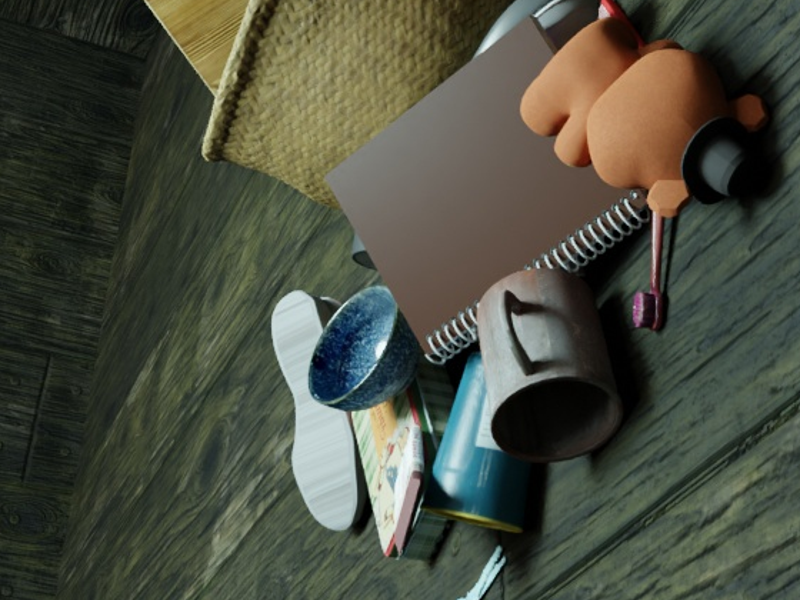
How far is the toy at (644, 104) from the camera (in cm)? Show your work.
Opposite edges: (527, 87), (729, 198)
Real span across the line of sight ≈ 14.8 cm
Span in pixels = √((729 − 527)² + (198 − 87)²) = 230 px
Focal length ≈ 1310 px
Distance = focal length × real span ÷ span in pixels = 1310 × 14.8 ÷ 230 = 84.3 cm
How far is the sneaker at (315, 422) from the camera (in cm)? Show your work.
Opposite edges: (300, 289), (331, 531)
Real span across the line of sight ≈ 24.3 cm
Span in pixels = √((331 − 300)² + (531 − 289)²) = 244 px
Distance = focal length × real span ÷ span in pixels = 1310 × 24.3 ÷ 244 = 130.5 cm
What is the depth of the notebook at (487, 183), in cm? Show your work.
Opposite edges: (331, 188), (580, 29)
Real span across the line of sight ≈ 21.7 cm
Span in pixels = √((580 − 331)² + (188 − 29)²) = 295 px
Distance = focal length × real span ÷ span in pixels = 1310 × 21.7 ÷ 295 = 96.4 cm
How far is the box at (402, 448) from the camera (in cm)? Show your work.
Opposite edges: (421, 361), (409, 558)
Real span across the line of sight ≈ 17.4 cm
Span in pixels = √((421 − 409)² + (558 − 361)²) = 197 px
Distance = focal length × real span ÷ span in pixels = 1310 × 17.4 ÷ 197 = 115.7 cm
